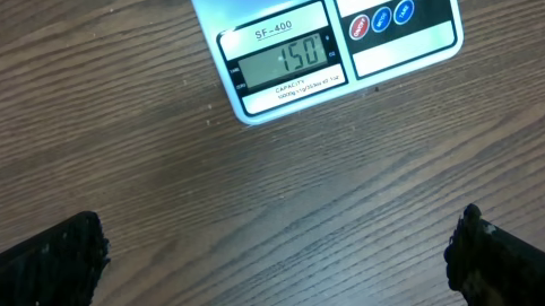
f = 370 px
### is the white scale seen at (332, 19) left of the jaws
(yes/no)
No

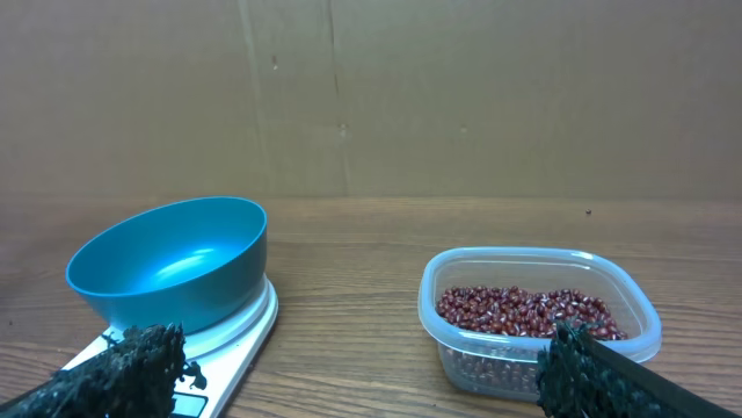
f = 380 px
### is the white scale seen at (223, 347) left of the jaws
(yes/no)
Yes

